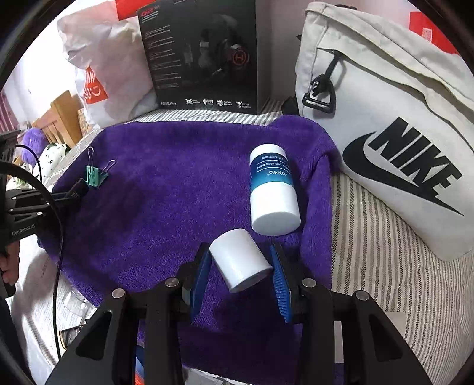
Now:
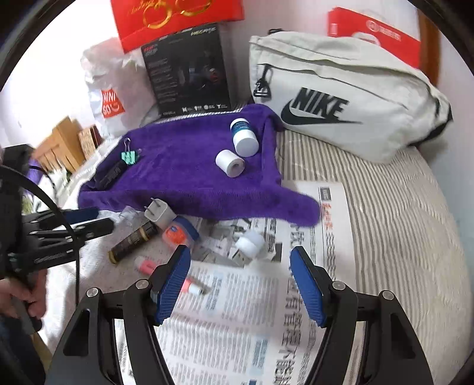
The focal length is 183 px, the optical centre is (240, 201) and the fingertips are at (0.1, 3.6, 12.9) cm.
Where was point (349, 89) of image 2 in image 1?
[465, 152]
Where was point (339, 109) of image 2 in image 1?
[444, 182]
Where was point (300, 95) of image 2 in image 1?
[391, 131]
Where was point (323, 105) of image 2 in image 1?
[424, 165]
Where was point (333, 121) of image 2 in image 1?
[426, 196]
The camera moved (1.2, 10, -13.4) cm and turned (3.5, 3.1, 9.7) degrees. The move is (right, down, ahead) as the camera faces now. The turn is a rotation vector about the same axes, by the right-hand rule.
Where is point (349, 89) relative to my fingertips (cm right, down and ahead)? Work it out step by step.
Same point in image 1: (465, 152)
Lens distortion: too large to triangulate
Depth ≈ 19.9 cm
Right of the camera ≈ 16.3 cm
Down from the camera ≈ -16.8 cm
Offset = (right, down, depth) − fingertips = (16.3, -16.8, 19.9) − (0.1, 3.6, 12.9) = (16.2, -20.4, 7.0) cm
Between the fingers? no
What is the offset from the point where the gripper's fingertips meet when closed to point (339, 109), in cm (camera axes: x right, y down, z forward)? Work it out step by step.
Same point in image 1: (444, 182)
Lens distortion: too large to triangulate
Depth ≈ 22.4 cm
Right of the camera ≈ 15.1 cm
Down from the camera ≈ -14.0 cm
Offset = (right, down, depth) − fingertips = (15.1, -14.0, 22.4) − (0.1, 3.6, 12.9) = (15.0, -17.6, 9.5) cm
Between the fingers? no
